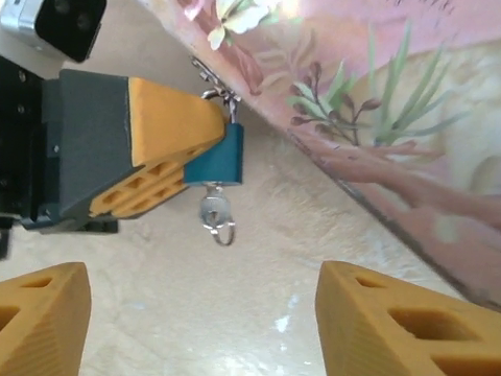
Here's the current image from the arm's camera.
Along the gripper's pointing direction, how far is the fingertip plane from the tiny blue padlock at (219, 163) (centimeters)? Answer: 7.4cm ahead.
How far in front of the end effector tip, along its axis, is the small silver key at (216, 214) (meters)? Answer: Approximately 0.062m.
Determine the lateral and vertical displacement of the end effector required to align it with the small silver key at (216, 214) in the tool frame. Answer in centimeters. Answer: The gripper should go 0.5cm to the right and 2.9cm down.
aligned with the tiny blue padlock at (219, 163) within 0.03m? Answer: Yes
